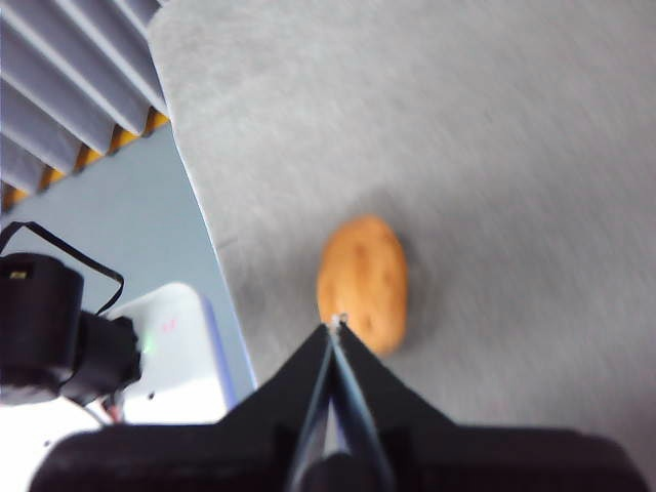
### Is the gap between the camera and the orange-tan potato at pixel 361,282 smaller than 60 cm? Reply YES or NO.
YES

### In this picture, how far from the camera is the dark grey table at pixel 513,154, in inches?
14.3 in

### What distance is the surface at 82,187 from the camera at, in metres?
1.485 m

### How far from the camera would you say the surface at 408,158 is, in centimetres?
38.7 cm

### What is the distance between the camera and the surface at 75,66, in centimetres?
118.2 cm

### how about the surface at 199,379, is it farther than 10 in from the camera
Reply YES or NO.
YES

